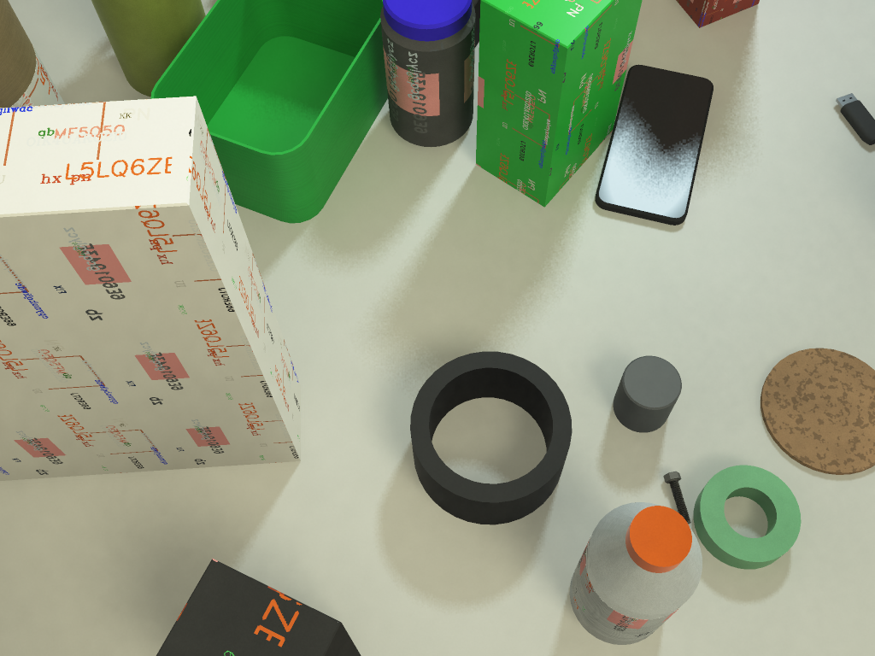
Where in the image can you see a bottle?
(635, 572)

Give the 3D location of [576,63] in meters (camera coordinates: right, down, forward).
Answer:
(0.086, -0.164, 0.594)

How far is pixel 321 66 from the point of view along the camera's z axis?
779 millimetres

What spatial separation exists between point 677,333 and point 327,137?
0.281 metres

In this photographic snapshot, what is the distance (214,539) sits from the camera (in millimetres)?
606

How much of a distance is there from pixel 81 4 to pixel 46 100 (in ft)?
0.867

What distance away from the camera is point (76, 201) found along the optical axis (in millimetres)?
367

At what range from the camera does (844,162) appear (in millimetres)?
730

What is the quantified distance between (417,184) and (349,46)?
13.9cm

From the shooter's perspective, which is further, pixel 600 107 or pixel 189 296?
pixel 600 107

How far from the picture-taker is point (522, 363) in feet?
1.987

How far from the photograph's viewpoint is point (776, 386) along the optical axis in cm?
64.3

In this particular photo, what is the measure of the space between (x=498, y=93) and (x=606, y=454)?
25.2cm

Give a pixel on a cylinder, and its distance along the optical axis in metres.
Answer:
(647, 394), 0.601 metres

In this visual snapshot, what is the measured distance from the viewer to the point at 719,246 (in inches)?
27.49

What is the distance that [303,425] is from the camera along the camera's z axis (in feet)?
2.101

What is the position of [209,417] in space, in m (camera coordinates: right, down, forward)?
(-0.131, 0.051, 0.553)

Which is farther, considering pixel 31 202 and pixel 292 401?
pixel 292 401

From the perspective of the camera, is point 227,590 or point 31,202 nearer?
point 31,202
